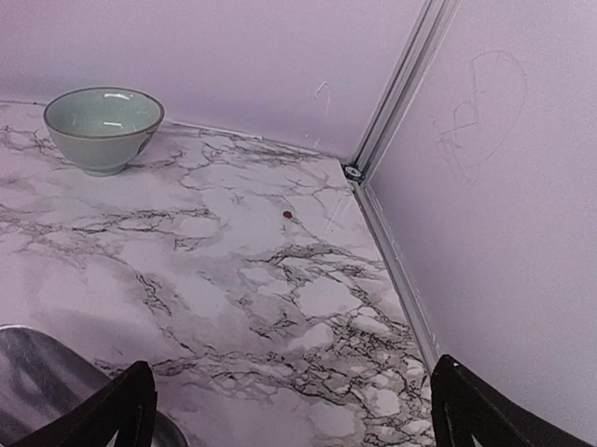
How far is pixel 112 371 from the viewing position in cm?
15.4

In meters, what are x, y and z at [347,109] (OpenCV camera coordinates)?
(0.087, -0.170, 0.468)

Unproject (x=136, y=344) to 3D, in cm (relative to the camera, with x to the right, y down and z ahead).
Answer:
(-9.5, 7.6, 17.3)

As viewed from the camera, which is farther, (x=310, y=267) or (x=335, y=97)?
(x=335, y=97)

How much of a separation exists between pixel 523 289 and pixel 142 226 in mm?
329

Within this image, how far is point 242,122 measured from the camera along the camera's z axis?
18.10 inches

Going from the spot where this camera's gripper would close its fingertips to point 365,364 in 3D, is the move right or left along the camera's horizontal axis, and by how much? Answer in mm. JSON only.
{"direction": "right", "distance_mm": 53}

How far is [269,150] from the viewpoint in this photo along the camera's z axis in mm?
416

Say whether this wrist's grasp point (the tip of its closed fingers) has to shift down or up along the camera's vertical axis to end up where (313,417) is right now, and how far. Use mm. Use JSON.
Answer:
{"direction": "down", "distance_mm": 71}

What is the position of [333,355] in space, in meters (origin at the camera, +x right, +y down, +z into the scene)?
(0.031, 0.096, 0.214)

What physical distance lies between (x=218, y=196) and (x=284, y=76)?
8.76 inches

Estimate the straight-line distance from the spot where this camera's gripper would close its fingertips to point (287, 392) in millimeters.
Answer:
106

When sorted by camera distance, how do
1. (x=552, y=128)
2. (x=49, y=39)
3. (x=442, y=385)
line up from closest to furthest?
(x=442, y=385), (x=552, y=128), (x=49, y=39)

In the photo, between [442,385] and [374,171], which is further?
[374,171]

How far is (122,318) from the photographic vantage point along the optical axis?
0.595 ft

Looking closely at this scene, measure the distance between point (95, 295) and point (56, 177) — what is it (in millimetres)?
145

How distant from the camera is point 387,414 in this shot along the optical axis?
0.187 meters

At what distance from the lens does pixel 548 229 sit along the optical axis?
0.685ft

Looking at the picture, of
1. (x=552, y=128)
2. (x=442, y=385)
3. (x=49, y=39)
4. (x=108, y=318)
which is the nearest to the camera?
(x=442, y=385)

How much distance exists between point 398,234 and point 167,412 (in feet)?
1.159

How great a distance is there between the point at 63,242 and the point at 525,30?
0.477 metres

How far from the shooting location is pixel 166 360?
0.172 m

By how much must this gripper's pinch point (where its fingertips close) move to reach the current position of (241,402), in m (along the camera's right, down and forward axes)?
(-0.030, 0.056, 0.074)

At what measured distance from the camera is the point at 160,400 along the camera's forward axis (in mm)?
152

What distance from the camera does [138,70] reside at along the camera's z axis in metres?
0.380

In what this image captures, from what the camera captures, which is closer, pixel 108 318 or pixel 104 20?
pixel 108 318

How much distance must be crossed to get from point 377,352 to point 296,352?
6.6 centimetres
